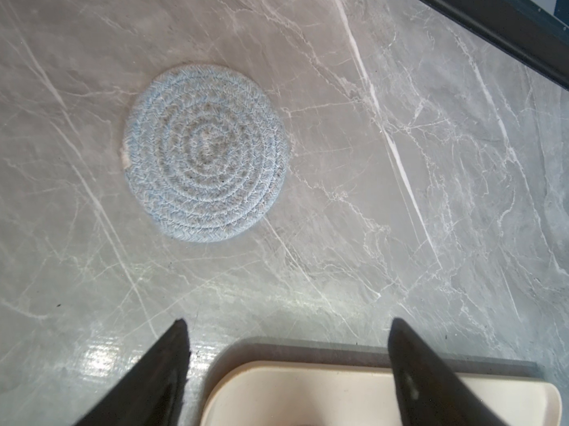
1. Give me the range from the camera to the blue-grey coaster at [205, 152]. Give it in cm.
17.8 cm
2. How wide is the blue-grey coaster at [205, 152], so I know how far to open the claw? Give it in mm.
105 mm
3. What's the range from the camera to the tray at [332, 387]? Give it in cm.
21.5 cm
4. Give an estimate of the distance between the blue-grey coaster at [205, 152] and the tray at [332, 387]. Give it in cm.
19.5 cm
